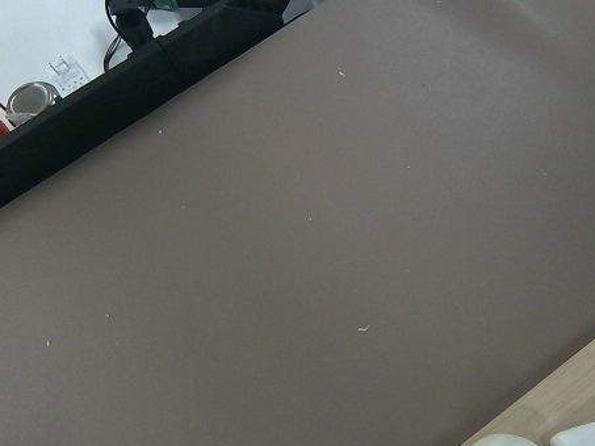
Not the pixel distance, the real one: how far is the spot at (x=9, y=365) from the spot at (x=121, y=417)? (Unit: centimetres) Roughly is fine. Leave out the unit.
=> 10
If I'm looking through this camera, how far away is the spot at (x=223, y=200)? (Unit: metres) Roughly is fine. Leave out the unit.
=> 0.49
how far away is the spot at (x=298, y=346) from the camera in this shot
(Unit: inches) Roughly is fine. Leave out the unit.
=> 17
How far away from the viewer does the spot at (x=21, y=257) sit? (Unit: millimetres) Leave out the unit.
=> 496
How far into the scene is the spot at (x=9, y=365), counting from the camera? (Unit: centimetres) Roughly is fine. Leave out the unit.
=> 46
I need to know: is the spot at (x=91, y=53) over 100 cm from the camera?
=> No
